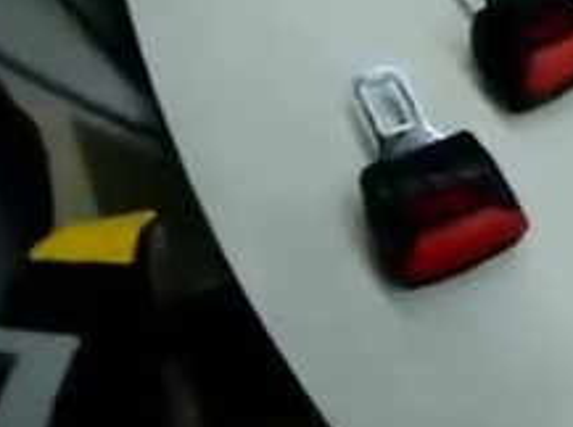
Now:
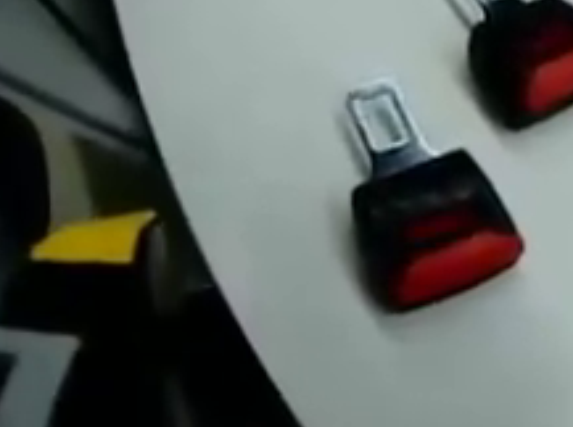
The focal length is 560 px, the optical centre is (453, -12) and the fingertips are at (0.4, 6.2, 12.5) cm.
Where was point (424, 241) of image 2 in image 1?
[431, 218]
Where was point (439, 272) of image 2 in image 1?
[447, 249]
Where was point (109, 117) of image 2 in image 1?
[121, 107]
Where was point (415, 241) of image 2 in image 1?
[423, 218]
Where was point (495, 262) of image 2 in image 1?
[500, 238]
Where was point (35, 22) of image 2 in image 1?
[49, 16]
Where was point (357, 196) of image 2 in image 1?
[366, 177]
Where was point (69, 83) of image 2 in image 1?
[82, 74]
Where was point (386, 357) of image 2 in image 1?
[398, 333]
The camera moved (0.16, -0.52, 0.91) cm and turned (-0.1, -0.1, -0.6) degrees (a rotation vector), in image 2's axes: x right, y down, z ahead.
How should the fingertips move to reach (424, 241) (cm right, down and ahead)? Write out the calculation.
In image 1: (431, 218)
Lens distortion: too large to triangulate
Depth by eye ≈ 17.4 cm
Right of the camera ≈ -1.0 cm
Down from the camera ≈ 8.5 cm
Offset = (right, down, depth) - fingertips = (-1.0, 8.5, 17.4) - (0.4, 6.2, 12.5) = (-1.4, 2.3, 4.9) cm
Would the fingertips close on that exact spot? no
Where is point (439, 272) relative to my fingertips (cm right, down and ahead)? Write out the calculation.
In image 1: (447, 249)
Lens distortion: too large to triangulate
Depth by eye ≈ 17.2 cm
Right of the camera ≈ -0.5 cm
Down from the camera ≈ 9.6 cm
Offset = (right, down, depth) - fingertips = (-0.5, 9.6, 17.2) - (0.4, 6.2, 12.5) = (-0.9, 3.4, 4.7) cm
Would the fingertips close on that exact spot? no
